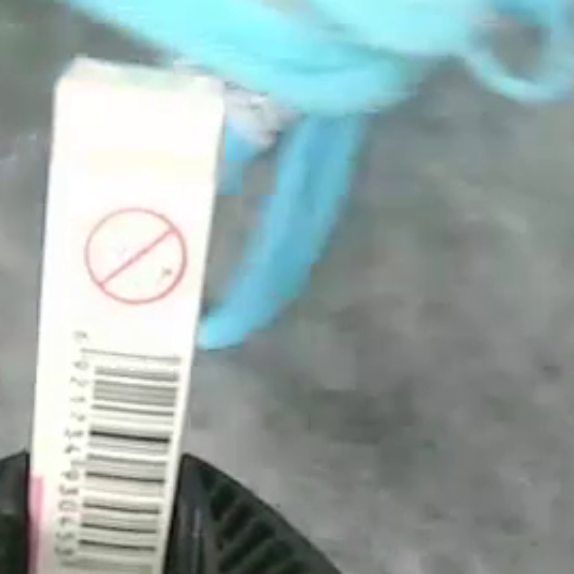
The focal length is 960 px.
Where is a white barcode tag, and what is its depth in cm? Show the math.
Position in the image: (123, 354)
Endpoints: (39, 327), (192, 341)
Size in the image = √((192 − 39)² + (341 − 327)²) = 154 px
Real size ≈ 1.7 cm
Distance from the camera = focal length × real size / size in the image = 960 × 1.7 / 154 = 10.6 cm
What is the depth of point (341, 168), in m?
0.208
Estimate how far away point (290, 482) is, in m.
0.217
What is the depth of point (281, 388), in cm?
21.5
